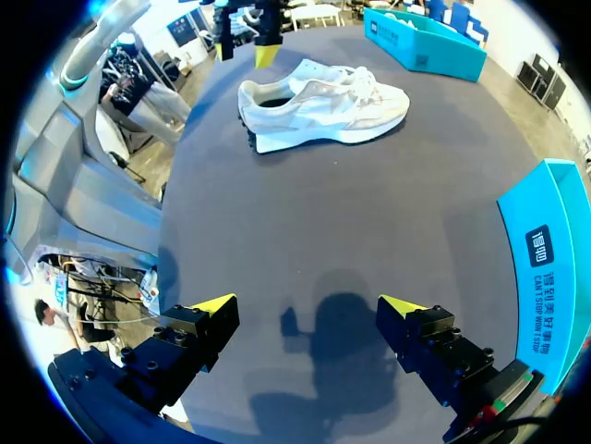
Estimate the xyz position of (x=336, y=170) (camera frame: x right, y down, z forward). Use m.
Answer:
(0.043, -0.086, 0.284)

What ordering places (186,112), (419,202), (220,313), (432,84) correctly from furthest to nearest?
(186,112) > (432,84) > (419,202) > (220,313)

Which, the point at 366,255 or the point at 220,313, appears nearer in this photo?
the point at 220,313

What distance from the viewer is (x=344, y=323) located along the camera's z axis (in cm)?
22.0

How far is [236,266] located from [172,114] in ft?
6.186

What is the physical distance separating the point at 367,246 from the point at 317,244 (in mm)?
67

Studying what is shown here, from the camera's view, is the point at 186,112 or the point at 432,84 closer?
the point at 432,84

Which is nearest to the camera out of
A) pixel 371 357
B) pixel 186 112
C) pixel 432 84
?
pixel 371 357

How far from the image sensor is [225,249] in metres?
0.276

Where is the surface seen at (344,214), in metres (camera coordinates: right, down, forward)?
(0.050, -0.018, 0.262)

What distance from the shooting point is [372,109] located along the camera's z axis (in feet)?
0.819

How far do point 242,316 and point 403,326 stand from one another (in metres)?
0.227

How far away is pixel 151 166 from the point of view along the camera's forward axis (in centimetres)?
160.1

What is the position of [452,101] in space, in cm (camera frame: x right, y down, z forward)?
(34.9, -30.7, 29.8)

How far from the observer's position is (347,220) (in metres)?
0.258

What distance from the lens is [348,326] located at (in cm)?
21.8

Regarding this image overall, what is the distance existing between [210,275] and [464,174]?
454 millimetres

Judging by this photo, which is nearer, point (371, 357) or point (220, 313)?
point (220, 313)

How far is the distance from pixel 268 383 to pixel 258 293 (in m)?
0.138

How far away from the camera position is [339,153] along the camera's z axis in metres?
0.293

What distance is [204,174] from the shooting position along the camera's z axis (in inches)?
13.05

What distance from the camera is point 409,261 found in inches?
8.97

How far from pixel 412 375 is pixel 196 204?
0.443 meters
